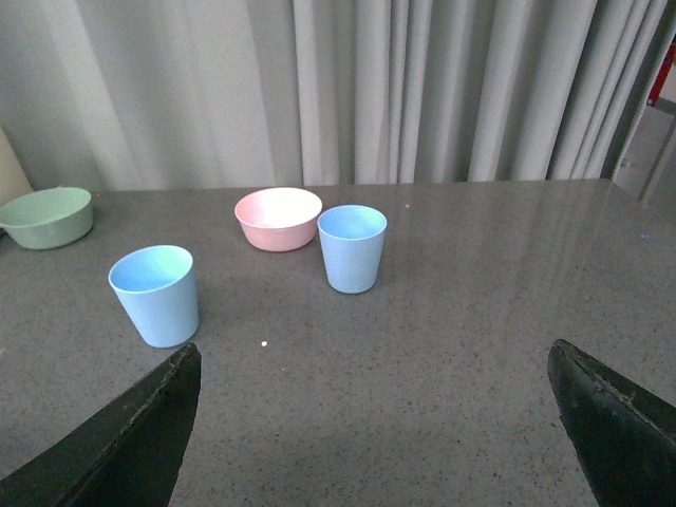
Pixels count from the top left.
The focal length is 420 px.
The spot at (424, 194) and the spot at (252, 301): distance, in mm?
Close to 376 mm.
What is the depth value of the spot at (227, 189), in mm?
The spot at (227, 189) sits about 739 mm away.
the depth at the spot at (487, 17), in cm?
It's 63.4 cm away.
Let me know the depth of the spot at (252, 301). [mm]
About 480 mm.
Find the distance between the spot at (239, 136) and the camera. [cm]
The depth is 70.3 cm.
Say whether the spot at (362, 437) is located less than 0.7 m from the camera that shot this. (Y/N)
Y
